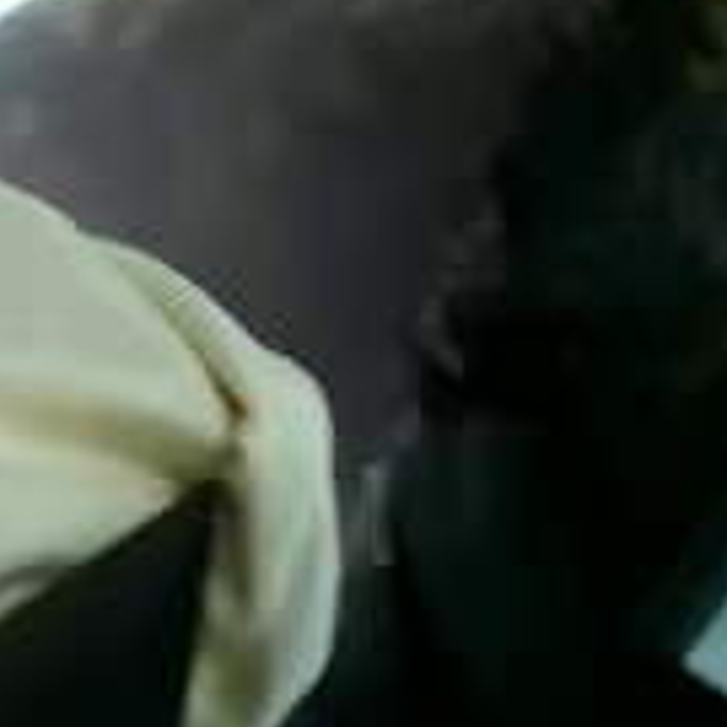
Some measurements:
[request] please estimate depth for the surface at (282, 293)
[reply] The depth of the surface at (282, 293) is 48.7 cm.
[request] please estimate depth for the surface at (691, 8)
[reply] The depth of the surface at (691, 8) is 61.3 cm.
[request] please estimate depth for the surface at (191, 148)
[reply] The depth of the surface at (191, 148) is 47.1 cm.
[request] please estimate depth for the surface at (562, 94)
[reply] The depth of the surface at (562, 94) is 56.8 cm.
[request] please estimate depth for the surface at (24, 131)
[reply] The depth of the surface at (24, 131) is 43.7 cm.
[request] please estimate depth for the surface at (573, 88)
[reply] The depth of the surface at (573, 88) is 57.1 cm.
